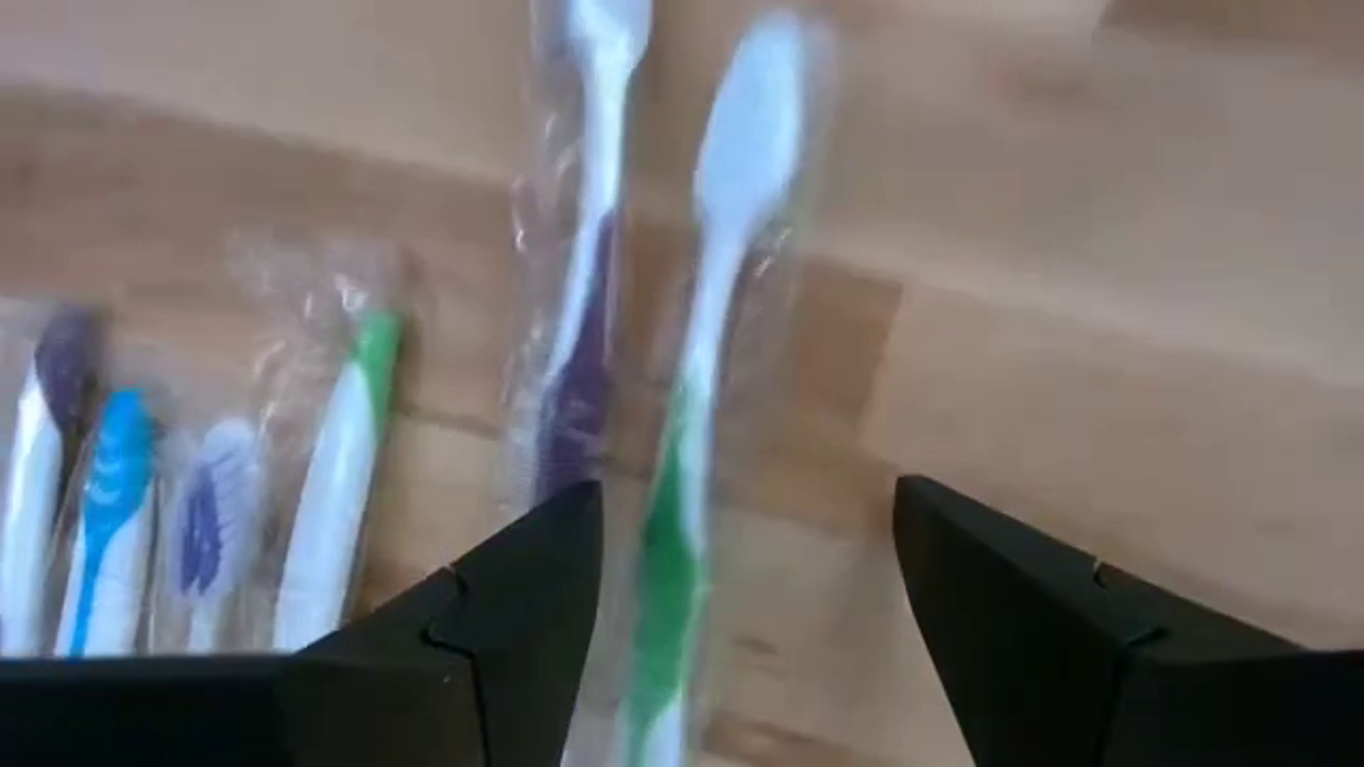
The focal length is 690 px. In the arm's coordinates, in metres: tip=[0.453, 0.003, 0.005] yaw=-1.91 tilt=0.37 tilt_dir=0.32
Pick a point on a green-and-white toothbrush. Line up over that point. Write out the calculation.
Green-and-white toothbrush: at (687, 491)
Spot straight below the gripper: (769, 490)
Gap right in the image ≈ -0.014 m
Gap up in the image ≈ 0.000 m
Image right, in the arm's axes = (cos(yaw), sin(yaw)) = (cos(-1.91), sin(-1.91)) = (-0.333, -0.943)
Image up, in the arm's axes = (-sin(yaw), cos(yaw)) = (0.943, -0.333)
Move = gap right × image right + gap up × image up = -0.014 × (-0.333, -0.943) + 0.000 × (0.943, -0.333) = (0.005, 0.013) m
New position = tip + move = (0.453, 0.003) + (0.005, 0.013) = (0.458, 0.016) m
Length of the move = √(0.005² + 0.013²) = 0.014 m
Lined up before the move (within 0.02 m)? 0.014 < 0.02, so yes
